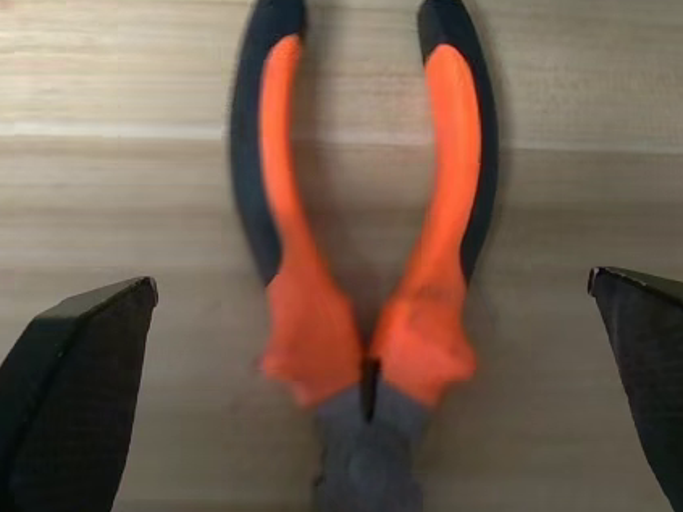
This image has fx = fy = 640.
Say the depth of the spot at (199, 131). Answer in a sentence. In this image, the depth of the spot at (199, 131) is roughly 0.150m.
Tell me the distance between the spot at (8, 125) and the spot at (409, 380). Answer in a sentence. The vector from the spot at (8, 125) to the spot at (409, 380) has a length of 0.109m.
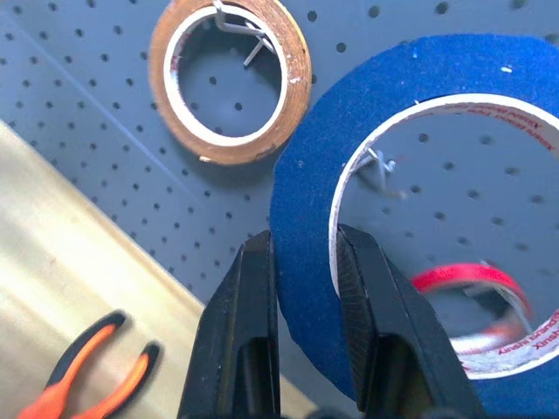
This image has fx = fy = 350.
Say the depth of the spot at (527, 208). Answer in a sentence. In this image, the depth of the spot at (527, 208) is roughly 0.192m.
Tell me the distance between the spot at (252, 273) and the empty hook located at (382, 165). Answer in a sentence. The vector from the spot at (252, 273) to the empty hook located at (382, 165) has a length of 0.153m.
